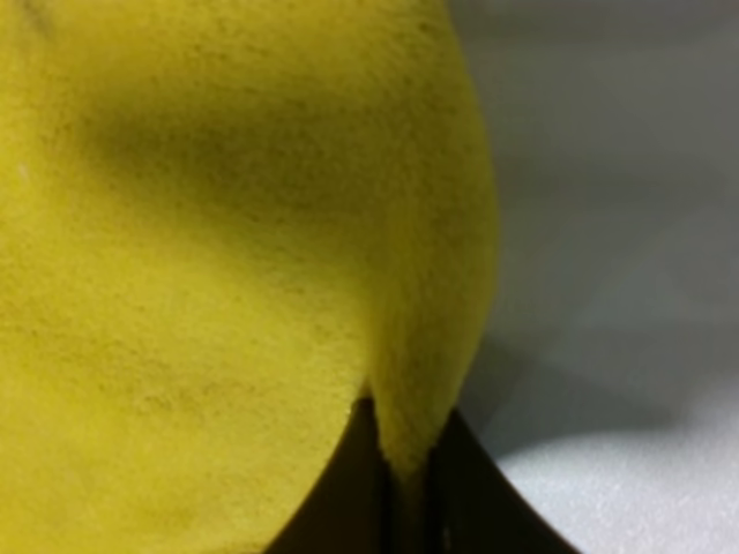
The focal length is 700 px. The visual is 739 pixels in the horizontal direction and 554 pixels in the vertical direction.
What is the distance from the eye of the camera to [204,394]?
0.129m

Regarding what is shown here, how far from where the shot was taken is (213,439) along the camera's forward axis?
0.132 meters

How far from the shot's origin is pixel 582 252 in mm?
108

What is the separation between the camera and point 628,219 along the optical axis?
10.3cm

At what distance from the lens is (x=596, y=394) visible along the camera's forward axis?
11.9 centimetres

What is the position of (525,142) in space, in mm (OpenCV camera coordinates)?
(23, -19, 103)

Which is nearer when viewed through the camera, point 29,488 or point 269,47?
point 269,47

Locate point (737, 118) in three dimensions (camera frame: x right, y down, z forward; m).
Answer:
(0.049, -0.020, 0.093)

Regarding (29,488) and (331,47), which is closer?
(331,47)

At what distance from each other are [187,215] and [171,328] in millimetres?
22

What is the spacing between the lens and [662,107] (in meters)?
0.095

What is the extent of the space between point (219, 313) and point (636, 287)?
0.224ft

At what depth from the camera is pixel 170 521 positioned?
14.2cm

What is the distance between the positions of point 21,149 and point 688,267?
0.107 m

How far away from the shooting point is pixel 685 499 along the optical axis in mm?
123

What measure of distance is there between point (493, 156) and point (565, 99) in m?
0.013

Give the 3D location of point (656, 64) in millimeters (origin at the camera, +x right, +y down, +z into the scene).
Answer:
(38, -27, 93)

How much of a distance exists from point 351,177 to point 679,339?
0.057 metres

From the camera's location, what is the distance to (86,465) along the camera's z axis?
0.139m

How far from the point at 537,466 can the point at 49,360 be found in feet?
0.303
